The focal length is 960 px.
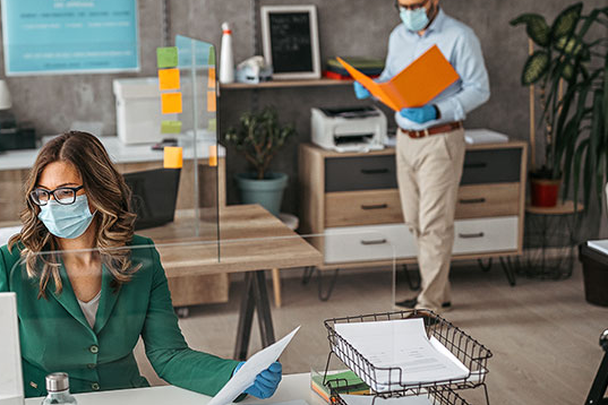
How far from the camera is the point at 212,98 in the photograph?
3.27m

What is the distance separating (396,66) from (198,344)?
284 cm

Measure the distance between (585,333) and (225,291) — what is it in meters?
2.02

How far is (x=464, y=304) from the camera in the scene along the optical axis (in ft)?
16.2

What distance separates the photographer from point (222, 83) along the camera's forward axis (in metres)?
5.00

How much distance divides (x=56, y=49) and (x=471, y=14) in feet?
7.52

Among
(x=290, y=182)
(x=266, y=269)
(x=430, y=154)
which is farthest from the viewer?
(x=290, y=182)

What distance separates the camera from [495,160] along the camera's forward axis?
201 inches

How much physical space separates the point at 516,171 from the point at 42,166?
3459mm

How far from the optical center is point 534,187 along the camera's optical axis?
5.34 meters

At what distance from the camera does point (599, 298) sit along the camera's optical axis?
15.9 feet

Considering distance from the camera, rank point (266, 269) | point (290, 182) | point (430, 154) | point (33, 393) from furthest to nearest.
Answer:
1. point (290, 182)
2. point (430, 154)
3. point (266, 269)
4. point (33, 393)

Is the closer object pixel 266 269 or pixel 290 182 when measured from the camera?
pixel 266 269

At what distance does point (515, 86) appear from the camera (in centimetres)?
559

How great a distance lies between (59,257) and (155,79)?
3.07 meters

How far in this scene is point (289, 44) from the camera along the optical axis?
514cm

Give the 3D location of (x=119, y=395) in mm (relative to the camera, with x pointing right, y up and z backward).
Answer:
(-394, -412, -2023)

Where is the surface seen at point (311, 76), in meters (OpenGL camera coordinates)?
(0.04, 0.68, -5.16)

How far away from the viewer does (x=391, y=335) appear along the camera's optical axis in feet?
6.42

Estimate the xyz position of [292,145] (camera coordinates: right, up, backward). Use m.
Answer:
(-0.06, 0.32, -5.33)

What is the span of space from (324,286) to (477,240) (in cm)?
345

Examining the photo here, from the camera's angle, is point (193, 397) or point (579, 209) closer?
point (193, 397)

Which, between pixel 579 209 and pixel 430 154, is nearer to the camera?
pixel 430 154
